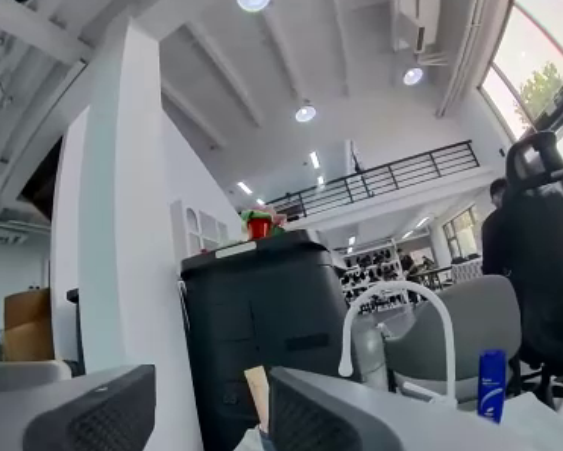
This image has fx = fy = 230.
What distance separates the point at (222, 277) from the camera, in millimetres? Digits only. 707
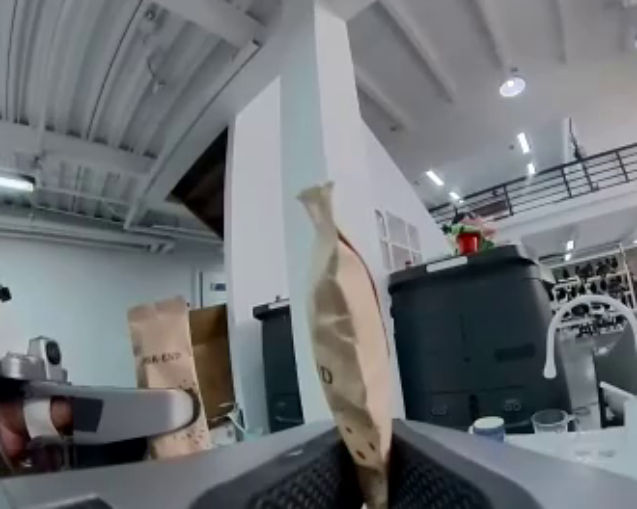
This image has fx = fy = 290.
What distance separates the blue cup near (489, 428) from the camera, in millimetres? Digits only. 525
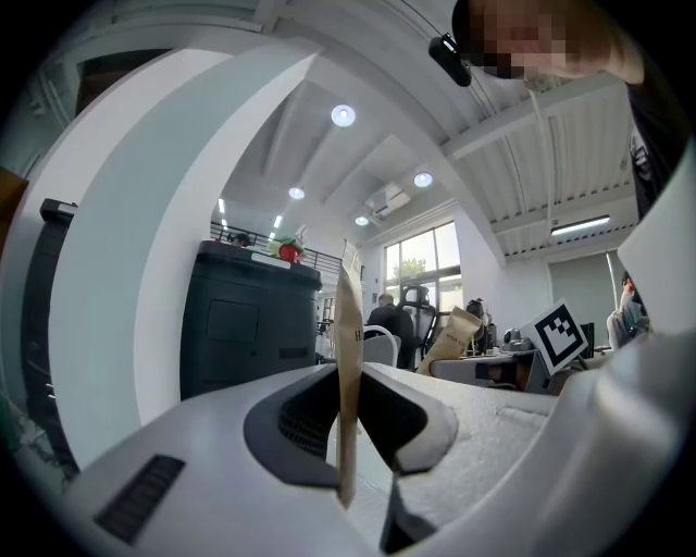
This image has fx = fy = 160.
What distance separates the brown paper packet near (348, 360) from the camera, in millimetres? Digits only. 83
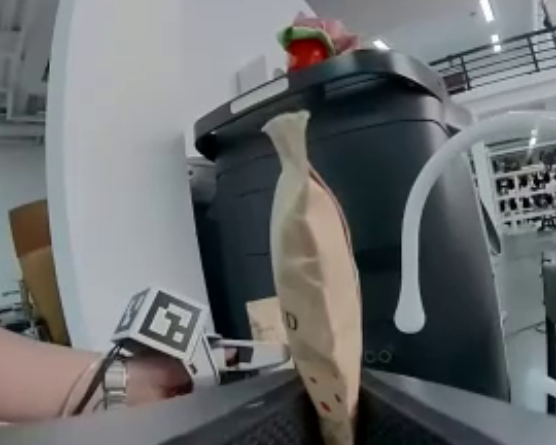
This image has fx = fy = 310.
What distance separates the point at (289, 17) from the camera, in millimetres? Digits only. 2523
